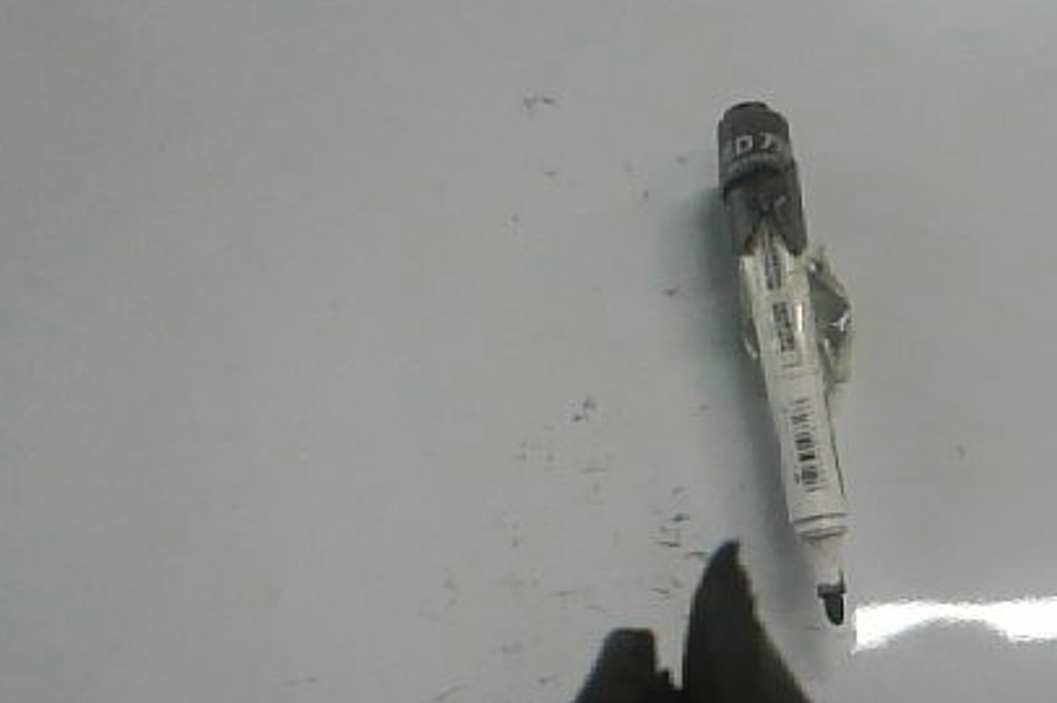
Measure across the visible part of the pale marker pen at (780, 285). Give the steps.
Physical span ~ 13.6 cm
Opposite edges: (748, 102), (840, 622)
Span in the image = sqrt((840 - 748)**2 + (622 - 102)**2) = 528 px
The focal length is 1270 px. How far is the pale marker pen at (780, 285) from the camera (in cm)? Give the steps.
Depth = focal length * physical span / span in the image = 1270 * 13.6 / 528 = 32.7 cm
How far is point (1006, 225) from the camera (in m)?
0.350
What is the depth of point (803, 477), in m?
0.316
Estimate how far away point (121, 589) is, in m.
0.348
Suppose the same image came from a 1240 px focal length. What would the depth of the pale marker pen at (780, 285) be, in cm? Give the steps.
Depth = focal length * physical span / span in the image = 1240 * 13.6 / 528 = 31.9 cm
